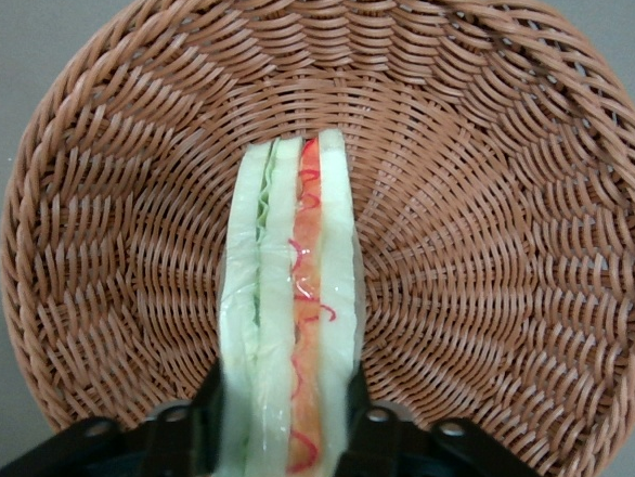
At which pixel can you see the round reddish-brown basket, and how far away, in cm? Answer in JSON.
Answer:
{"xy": [492, 250], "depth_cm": 21.1}

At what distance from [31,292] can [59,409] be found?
0.192ft

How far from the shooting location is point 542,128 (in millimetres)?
180

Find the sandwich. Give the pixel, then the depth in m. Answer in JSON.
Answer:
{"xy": [292, 294], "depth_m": 0.151}

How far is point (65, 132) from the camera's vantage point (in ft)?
0.577

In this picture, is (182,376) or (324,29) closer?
(324,29)

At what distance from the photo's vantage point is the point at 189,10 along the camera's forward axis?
16.0 cm

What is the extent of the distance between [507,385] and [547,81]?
0.153m

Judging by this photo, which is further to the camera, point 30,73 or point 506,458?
point 30,73

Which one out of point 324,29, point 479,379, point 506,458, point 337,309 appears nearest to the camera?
point 506,458

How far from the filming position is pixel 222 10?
6.47 inches

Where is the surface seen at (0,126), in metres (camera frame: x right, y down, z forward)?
(-0.171, -0.061, 0.229)

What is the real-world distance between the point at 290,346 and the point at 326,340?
1.3 centimetres

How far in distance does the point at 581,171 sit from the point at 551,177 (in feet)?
0.052

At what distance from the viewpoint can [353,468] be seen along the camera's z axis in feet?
0.285

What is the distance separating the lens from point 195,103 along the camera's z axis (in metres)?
0.201

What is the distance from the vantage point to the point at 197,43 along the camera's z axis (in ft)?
0.575

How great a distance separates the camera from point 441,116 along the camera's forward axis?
20.2cm

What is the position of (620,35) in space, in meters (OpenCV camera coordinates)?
(0.147, -0.098, 0.203)
